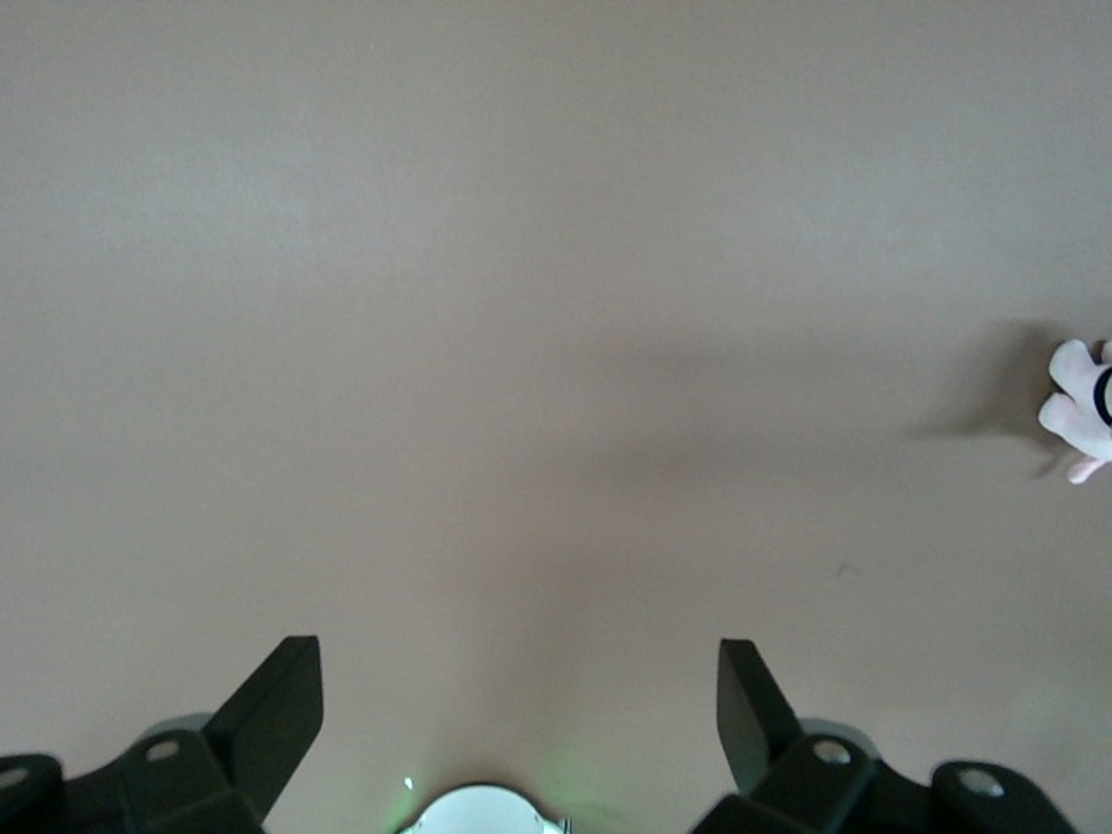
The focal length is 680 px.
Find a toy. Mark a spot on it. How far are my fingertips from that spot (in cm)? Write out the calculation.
Where the fingertips would meet: pixel (519, 679), depth ≈ 16.4 cm
Toy: pixel (1079, 416), depth ≈ 66.1 cm
Ahead = object depth − fingertip depth = 66.1 − 16.4 = 49.7 cm
Right of the fingertips ≈ 52.4 cm
Down from the fingertips ≈ -7.1 cm
Total distance = √(ahead² + right² + down²) = √(49.7² + 52.4² + (-7.1)²) = 72.6 cm
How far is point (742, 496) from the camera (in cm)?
68.6
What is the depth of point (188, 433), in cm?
61.7
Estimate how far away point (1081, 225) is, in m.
0.658
